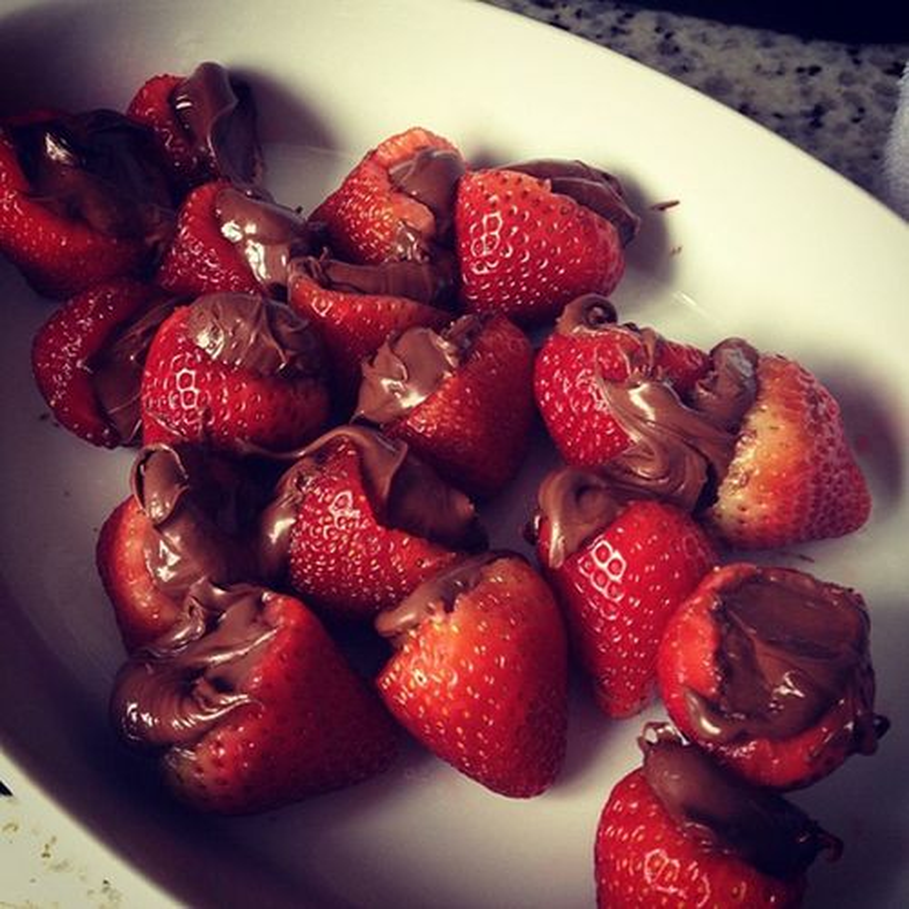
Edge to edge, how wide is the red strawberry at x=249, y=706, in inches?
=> 1.4 inches
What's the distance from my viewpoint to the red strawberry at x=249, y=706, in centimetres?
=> 32.4 centimetres
